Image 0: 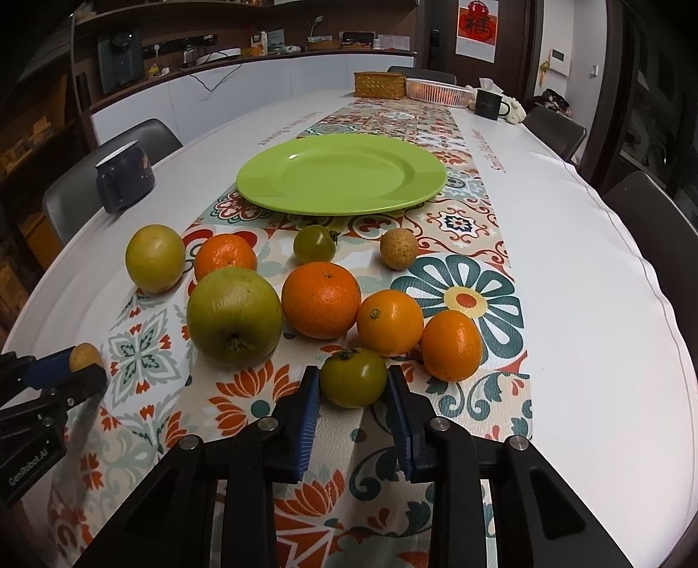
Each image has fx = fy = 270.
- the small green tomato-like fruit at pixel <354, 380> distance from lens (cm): 10.3
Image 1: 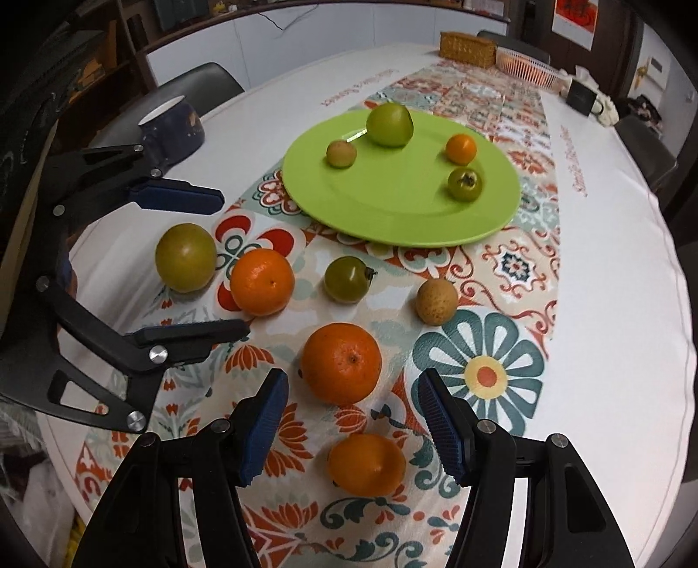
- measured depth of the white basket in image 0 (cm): 66.5
